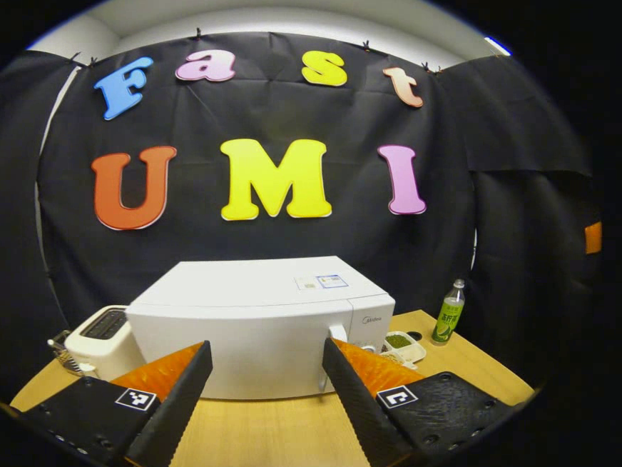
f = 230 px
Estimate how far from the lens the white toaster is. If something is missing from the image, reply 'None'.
The camera sees the white toaster at a depth of 224 mm.

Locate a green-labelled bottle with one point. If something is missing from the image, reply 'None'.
448,320

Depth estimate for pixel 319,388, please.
From where the picture was taken, pixel 319,388 is about 323 mm away.

